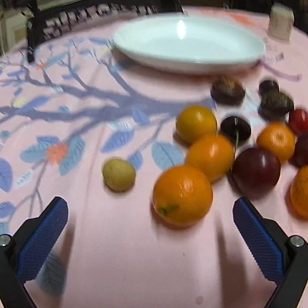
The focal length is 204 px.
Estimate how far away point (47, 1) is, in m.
0.902
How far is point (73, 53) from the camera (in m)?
0.339
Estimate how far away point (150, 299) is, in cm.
9.9
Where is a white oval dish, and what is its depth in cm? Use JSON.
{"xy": [189, 44], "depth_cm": 32.9}
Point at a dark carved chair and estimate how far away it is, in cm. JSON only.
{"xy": [100, 11], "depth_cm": 40.9}
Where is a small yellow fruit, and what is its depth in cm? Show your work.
Position in the image: (118, 174)
Edge pixels: (116, 192), (121, 157)
Span in pixels = √((121 − 116)² + (192 − 157)²) = 35 px
True span ≈ 2.7 cm
Depth = focal length × true span / span in pixels = 204 × 2.7 / 35 = 15.7 cm
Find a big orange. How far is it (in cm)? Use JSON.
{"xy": [182, 195], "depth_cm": 11.5}
